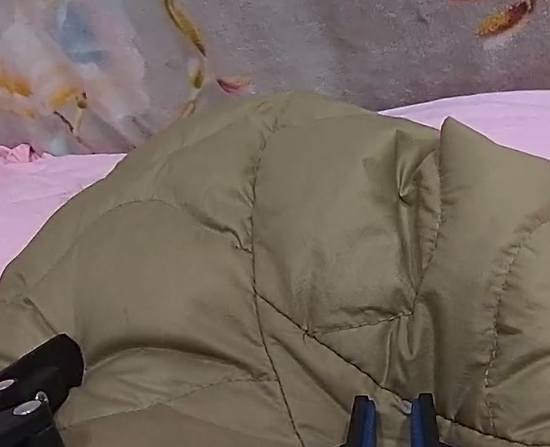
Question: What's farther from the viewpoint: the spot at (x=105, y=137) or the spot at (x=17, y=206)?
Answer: The spot at (x=105, y=137).

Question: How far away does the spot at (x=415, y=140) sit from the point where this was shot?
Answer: 13.5 cm.

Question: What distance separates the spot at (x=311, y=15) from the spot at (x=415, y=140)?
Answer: 31.2 cm.

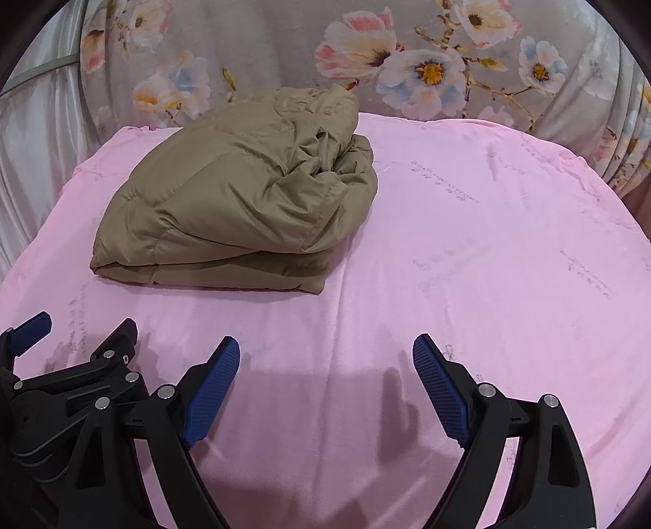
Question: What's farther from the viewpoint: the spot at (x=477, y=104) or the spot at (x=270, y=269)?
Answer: The spot at (x=477, y=104).

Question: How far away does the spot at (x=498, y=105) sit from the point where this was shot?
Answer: 40.7 cm.

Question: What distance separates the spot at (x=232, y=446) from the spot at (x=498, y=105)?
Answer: 75.6 cm.

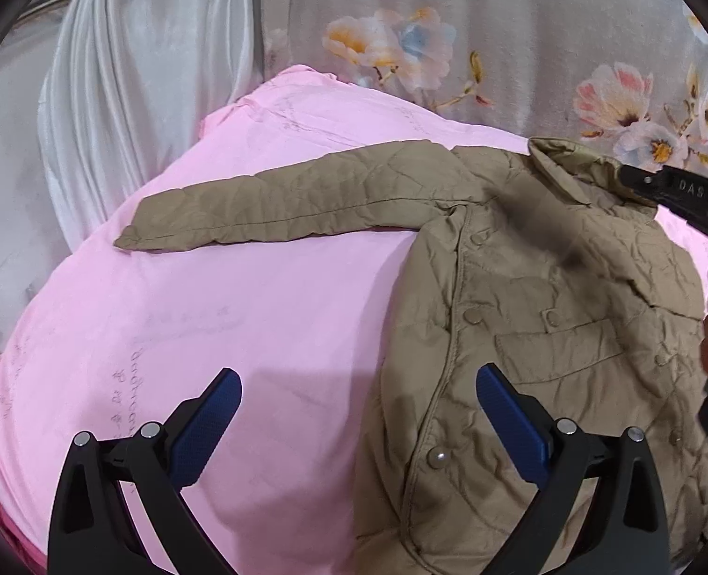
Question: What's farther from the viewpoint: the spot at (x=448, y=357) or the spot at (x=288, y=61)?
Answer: The spot at (x=288, y=61).

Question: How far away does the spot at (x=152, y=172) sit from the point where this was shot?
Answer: 34.6 cm.

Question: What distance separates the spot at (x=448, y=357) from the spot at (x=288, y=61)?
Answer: 71.5 cm.

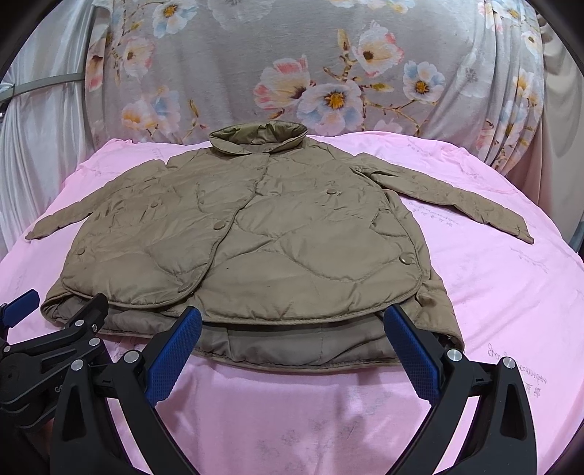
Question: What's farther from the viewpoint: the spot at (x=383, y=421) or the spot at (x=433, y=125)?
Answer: The spot at (x=433, y=125).

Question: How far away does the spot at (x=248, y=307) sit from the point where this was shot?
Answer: 15.0 cm.

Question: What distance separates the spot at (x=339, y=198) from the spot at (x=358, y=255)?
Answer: 12.2 cm.

